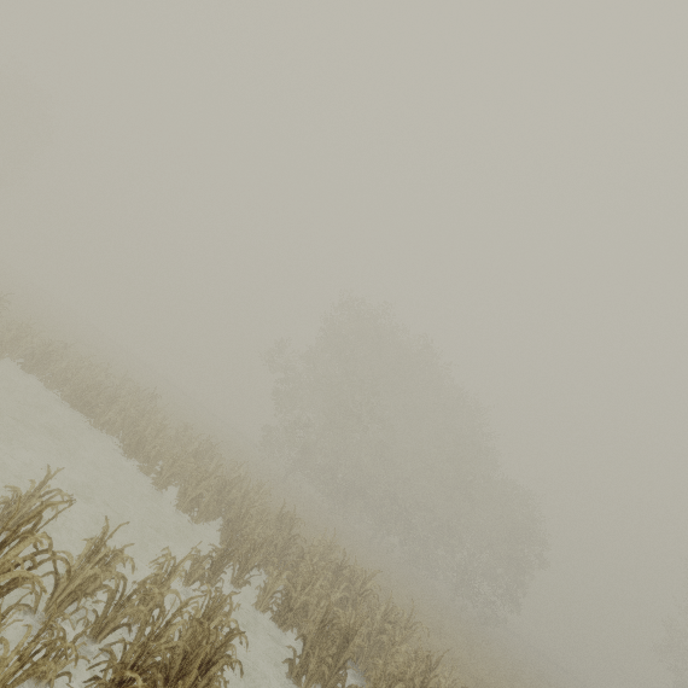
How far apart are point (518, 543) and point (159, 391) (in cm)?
3441

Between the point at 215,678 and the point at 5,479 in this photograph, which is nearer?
the point at 215,678

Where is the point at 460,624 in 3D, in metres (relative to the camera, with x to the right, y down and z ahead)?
(7.56, 18.26, 23.95)

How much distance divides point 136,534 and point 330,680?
616cm

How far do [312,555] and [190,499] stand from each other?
4393 mm

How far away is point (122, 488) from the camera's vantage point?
12.4m

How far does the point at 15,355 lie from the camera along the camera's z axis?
16.1 metres

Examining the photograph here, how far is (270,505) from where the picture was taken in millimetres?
21455

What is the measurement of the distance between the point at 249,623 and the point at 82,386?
11.6 meters

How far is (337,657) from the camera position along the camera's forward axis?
7.97 m

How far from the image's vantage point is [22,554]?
22.9 feet

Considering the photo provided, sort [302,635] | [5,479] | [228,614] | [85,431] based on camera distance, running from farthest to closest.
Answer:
[85,431], [5,479], [302,635], [228,614]

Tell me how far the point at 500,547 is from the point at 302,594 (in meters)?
26.4

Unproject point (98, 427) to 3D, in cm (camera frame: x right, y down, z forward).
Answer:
(-1033, 364, 1632)

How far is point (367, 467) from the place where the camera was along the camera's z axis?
99.8 ft

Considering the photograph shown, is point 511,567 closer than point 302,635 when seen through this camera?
No

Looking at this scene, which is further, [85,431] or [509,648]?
[509,648]

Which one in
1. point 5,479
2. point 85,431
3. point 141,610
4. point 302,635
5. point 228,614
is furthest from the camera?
point 85,431

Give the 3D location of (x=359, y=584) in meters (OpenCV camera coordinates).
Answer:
(0.50, 7.73, 11.92)
